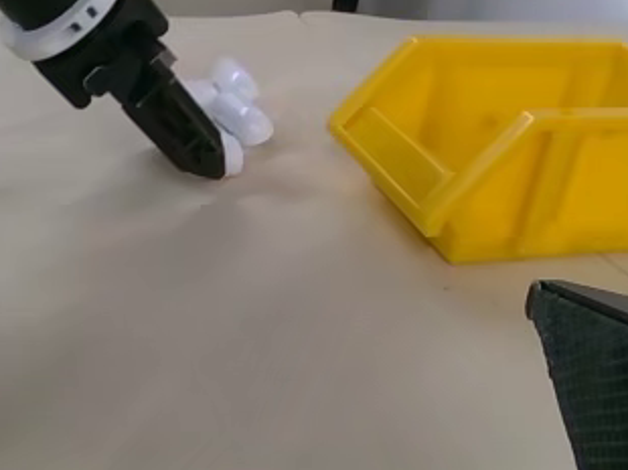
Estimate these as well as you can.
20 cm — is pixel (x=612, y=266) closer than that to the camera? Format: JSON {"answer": false}
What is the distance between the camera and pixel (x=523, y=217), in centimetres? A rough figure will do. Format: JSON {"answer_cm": 38}
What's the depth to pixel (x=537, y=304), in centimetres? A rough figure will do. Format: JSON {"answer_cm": 11}
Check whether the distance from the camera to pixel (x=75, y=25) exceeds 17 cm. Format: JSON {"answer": true}
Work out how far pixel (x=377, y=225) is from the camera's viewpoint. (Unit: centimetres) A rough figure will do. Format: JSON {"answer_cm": 41}
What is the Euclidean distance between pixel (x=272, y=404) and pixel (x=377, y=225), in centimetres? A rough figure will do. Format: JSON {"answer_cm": 15}
